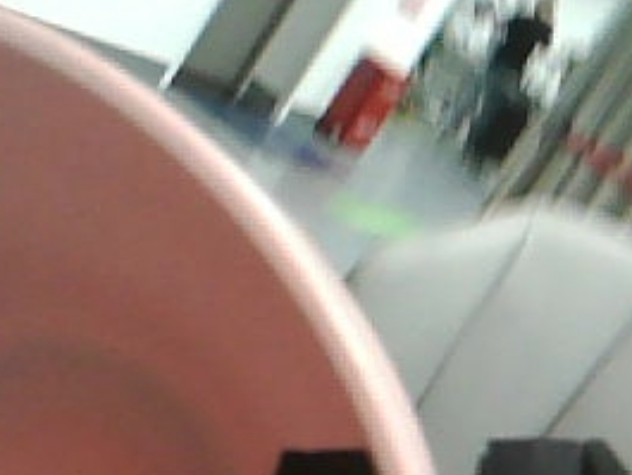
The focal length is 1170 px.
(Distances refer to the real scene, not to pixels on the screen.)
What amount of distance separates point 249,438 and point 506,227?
40.92 inches

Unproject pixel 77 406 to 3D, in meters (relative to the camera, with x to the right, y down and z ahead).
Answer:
(-0.030, 0.022, 0.155)

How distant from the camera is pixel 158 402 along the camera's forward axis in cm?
15.2

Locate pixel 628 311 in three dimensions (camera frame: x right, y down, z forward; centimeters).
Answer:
(31.0, 7.4, 114.6)

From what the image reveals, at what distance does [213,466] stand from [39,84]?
5.5 cm

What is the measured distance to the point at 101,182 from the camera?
0.427ft

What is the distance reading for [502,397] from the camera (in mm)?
1146

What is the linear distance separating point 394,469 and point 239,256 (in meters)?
0.038

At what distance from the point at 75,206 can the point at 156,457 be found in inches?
1.44

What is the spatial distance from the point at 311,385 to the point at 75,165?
0.114 ft

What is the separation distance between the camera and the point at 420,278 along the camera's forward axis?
1120 mm

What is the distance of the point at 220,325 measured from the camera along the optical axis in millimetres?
137

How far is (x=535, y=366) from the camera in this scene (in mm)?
1145

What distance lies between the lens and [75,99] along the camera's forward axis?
121 millimetres

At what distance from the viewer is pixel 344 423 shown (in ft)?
0.413

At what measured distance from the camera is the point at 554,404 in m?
1.143

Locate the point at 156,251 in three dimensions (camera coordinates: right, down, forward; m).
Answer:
(-0.018, 0.002, 0.136)
